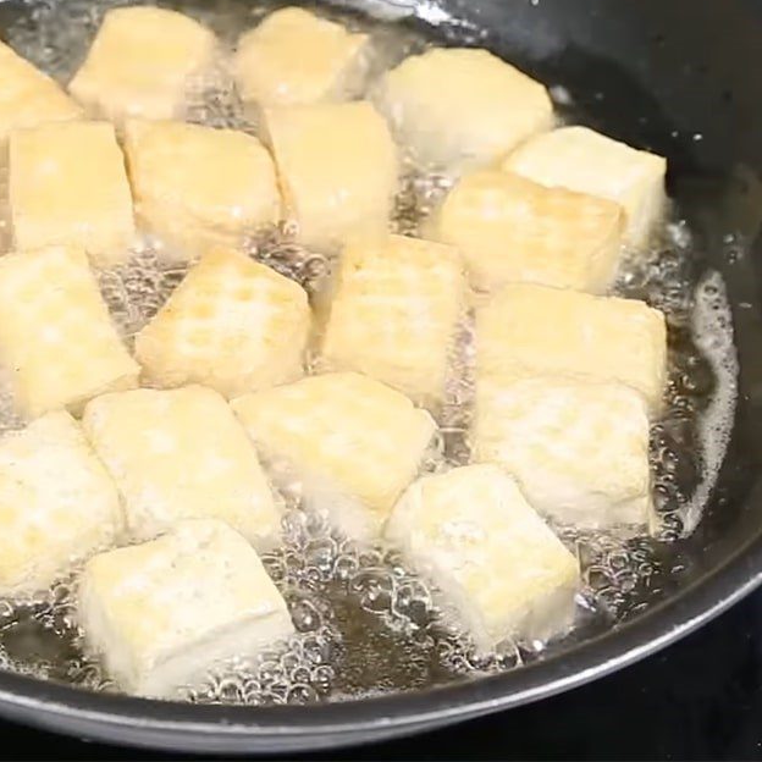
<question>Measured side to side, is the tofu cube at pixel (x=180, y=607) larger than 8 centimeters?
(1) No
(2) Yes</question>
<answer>1</answer>
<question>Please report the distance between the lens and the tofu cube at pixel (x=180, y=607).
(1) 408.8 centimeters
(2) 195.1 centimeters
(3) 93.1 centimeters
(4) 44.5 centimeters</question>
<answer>4</answer>
